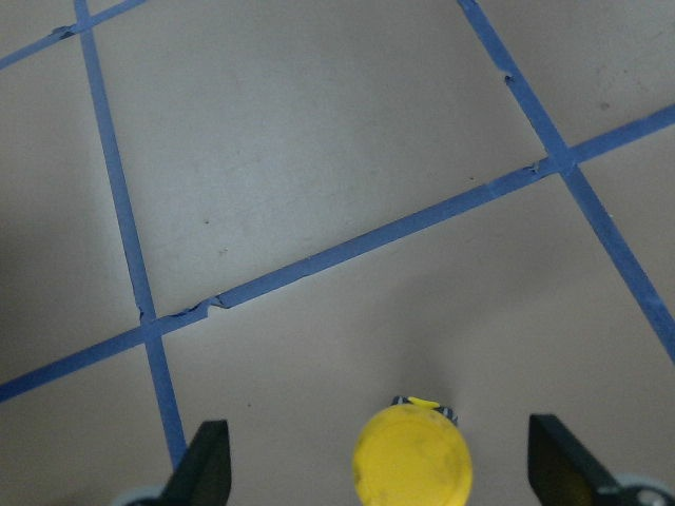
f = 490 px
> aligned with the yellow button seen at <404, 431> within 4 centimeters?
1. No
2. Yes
2.
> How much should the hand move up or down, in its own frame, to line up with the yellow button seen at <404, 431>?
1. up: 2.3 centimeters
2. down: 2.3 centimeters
2.
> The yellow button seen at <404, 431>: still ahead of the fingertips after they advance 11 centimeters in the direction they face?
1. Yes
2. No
2.
